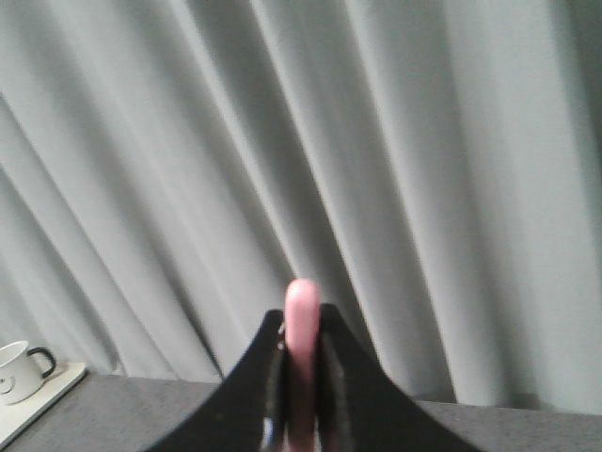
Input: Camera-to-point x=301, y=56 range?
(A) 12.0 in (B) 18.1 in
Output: (B) 18.1 in
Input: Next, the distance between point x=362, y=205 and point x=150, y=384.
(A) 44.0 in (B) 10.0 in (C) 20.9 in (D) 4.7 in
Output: (C) 20.9 in
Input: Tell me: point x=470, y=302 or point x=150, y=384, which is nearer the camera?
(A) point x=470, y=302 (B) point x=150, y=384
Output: (A) point x=470, y=302
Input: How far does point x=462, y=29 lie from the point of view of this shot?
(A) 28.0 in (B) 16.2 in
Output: (B) 16.2 in
